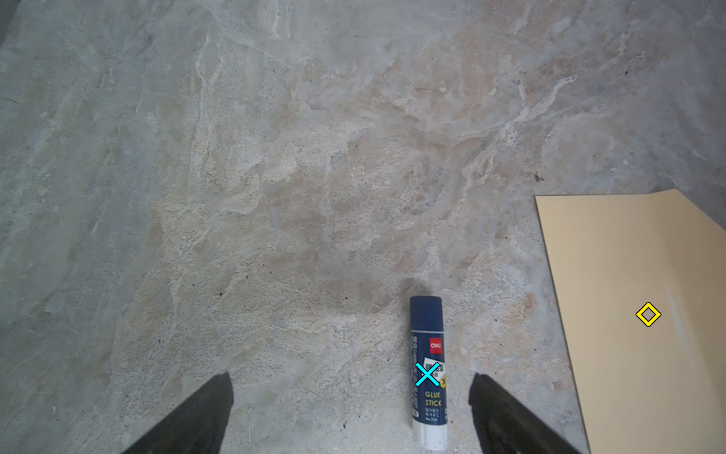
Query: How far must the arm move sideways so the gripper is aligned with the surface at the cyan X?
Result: right 5.8 centimetres
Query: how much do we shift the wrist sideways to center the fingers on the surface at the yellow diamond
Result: right 25.7 centimetres
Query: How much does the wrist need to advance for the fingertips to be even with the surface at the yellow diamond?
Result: 10.3 centimetres
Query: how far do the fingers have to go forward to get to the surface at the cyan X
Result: 6.2 centimetres
